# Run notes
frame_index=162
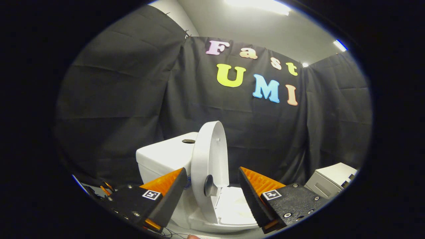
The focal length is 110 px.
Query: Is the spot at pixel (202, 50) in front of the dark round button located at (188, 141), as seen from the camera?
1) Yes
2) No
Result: 2
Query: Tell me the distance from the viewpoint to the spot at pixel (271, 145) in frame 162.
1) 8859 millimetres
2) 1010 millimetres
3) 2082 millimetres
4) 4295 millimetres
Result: 2
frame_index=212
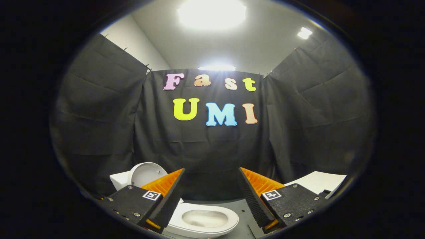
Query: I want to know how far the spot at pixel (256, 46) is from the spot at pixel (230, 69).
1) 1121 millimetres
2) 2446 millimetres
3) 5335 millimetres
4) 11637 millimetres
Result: 1
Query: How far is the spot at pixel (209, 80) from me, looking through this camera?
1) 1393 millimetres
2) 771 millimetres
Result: 1
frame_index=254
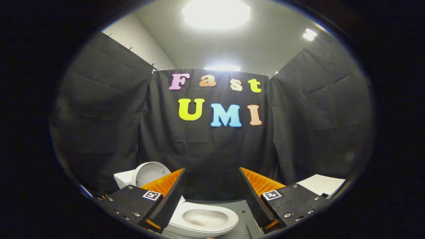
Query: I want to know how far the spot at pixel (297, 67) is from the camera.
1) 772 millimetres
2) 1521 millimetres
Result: 1
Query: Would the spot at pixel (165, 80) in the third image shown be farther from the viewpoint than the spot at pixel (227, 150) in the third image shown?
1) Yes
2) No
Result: 1
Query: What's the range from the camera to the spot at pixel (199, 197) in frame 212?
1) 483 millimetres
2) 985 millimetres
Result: 2
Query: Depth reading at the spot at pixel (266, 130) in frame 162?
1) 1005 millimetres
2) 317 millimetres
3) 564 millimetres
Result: 1
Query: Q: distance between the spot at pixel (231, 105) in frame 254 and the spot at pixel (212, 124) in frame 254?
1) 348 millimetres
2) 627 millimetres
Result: 1
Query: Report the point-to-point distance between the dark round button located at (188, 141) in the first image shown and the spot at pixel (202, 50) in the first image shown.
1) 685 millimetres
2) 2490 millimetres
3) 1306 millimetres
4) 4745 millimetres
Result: 3
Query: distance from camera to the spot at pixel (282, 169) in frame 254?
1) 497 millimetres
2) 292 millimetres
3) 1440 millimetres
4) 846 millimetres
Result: 4
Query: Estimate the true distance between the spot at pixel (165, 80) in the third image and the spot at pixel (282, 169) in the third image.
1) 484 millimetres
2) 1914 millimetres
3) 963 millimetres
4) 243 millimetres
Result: 2
